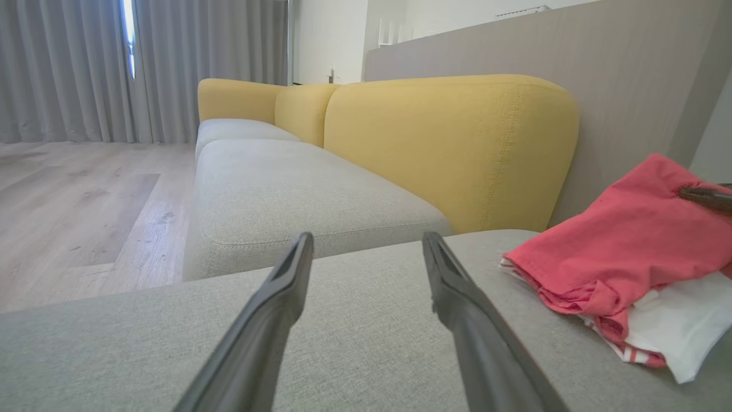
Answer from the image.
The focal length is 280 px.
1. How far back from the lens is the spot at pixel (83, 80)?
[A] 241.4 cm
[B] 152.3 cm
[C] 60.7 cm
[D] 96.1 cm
[A] 241.4 cm
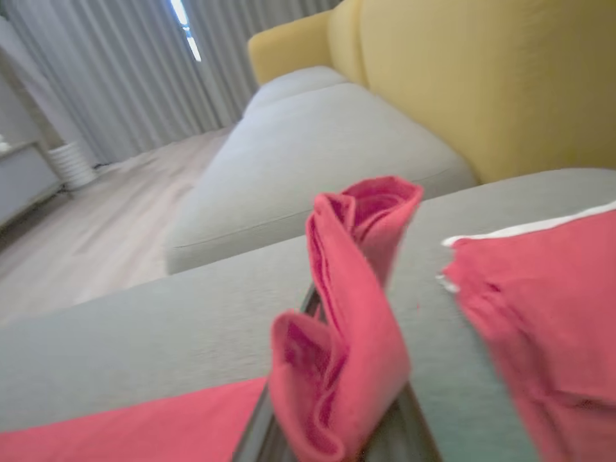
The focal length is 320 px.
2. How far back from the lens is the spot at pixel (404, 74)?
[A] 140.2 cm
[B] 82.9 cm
[B] 82.9 cm
